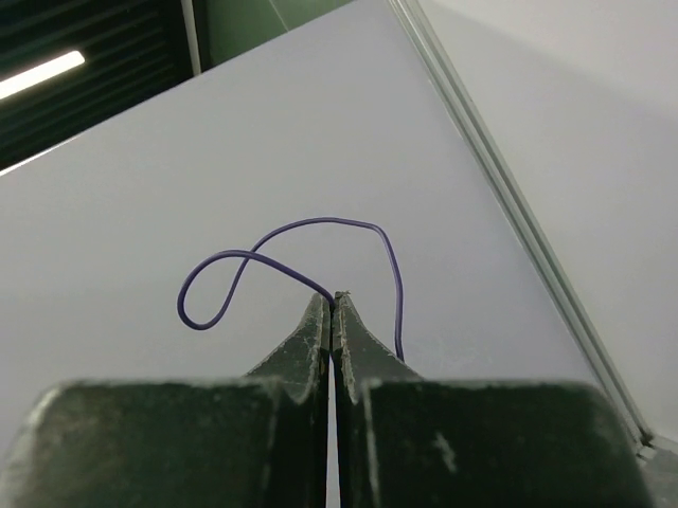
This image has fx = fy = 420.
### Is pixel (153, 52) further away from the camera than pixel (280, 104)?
Yep.

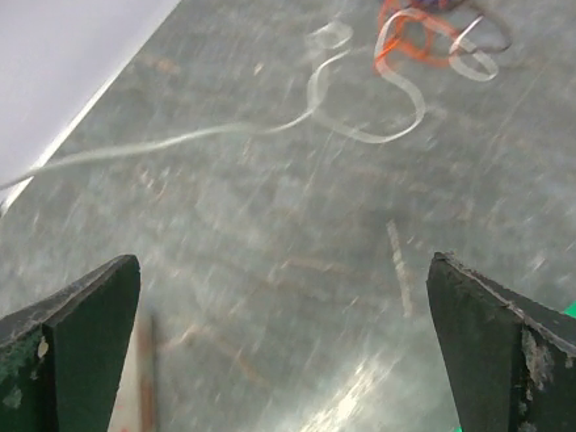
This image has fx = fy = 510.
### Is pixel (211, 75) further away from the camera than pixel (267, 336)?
Yep.

